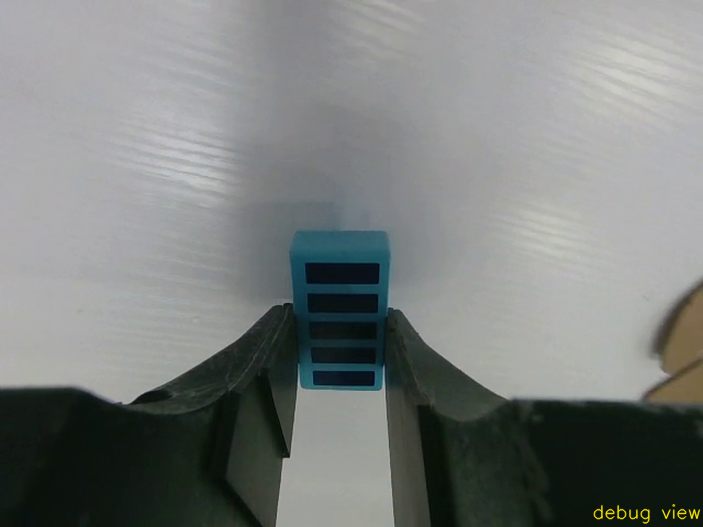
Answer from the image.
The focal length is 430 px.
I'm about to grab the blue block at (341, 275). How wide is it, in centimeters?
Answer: Approx. 2.9 centimetres.
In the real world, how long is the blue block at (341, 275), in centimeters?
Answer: Approx. 5.0 centimetres.
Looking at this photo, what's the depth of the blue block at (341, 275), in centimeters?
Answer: Approx. 12.6 centimetres.
